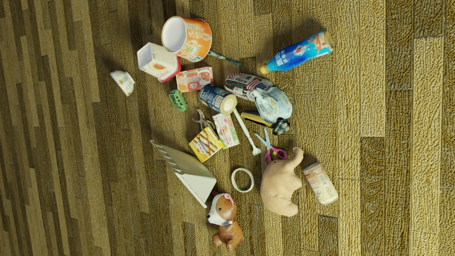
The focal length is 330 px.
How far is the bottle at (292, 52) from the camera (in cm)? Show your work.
Opposite edges: (259, 69), (332, 39)
Real span ≈ 22.6 cm
Span in pixels = √((332 − 259)² + (69 − 39)²) = 79 px
Depth = focal length × real span / span in pixels = 330 × 22.6 / 79 = 94.4 cm
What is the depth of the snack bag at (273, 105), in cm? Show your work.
Opposite edges: (256, 88), (274, 123)
Real span ≈ 11.3 cm
Span in pixels = √((274 − 256)² + (123 − 88)²) = 39 px
Depth = focal length × real span / span in pixels = 330 × 11.3 / 39 = 95.6 cm
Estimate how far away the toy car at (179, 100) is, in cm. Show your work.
Opposite edges: (173, 89), (183, 111)
Real span ≈ 8.9 cm
Span in pixels = √((183 − 173)² + (111 − 89)²) = 24 px
Depth = focal length × real span / span in pixels = 330 × 8.9 / 24 = 122.4 cm
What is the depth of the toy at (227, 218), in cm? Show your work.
Opposite edges: (217, 194), (231, 251)
Real span ≈ 20.7 cm
Span in pixels = √((231 − 217)² + (251 − 194)²) = 59 px
Depth = focal length × real span / span in pixels = 330 × 20.7 / 59 = 115.8 cm
